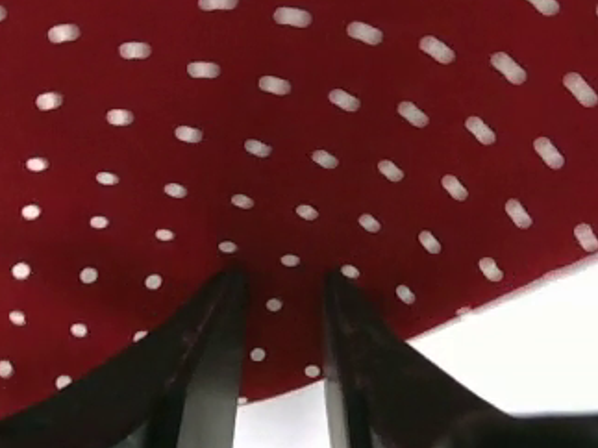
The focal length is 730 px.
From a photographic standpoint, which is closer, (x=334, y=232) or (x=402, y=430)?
(x=402, y=430)

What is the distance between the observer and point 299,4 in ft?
0.39

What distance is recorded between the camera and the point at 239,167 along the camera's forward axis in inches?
5.26

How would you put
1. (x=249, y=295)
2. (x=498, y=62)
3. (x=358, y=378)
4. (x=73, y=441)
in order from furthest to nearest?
(x=249, y=295)
(x=498, y=62)
(x=358, y=378)
(x=73, y=441)

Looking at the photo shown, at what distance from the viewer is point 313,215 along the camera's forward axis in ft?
0.46

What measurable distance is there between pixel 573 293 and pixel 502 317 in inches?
0.58

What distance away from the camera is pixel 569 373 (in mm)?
155

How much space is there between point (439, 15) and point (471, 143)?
0.02m

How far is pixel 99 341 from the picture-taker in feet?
0.50

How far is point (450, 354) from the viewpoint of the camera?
15.5cm

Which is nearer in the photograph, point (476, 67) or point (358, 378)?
point (358, 378)

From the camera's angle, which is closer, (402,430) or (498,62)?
(402,430)

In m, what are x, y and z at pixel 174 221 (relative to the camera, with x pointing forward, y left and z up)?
(0.139, 0.024, 0.001)

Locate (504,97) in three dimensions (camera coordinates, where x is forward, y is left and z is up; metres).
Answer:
(0.126, -0.036, 0.022)

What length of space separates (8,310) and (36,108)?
4.5cm

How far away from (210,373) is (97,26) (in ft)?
0.20

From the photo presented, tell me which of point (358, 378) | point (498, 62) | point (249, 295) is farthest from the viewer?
point (249, 295)

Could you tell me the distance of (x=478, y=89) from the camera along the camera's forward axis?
0.12 m

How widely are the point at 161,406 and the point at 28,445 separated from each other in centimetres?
1.9

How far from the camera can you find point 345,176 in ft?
0.44

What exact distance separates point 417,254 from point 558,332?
0.04 metres

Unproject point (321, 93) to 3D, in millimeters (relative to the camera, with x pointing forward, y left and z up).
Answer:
(126, -4, 23)

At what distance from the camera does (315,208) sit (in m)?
0.14
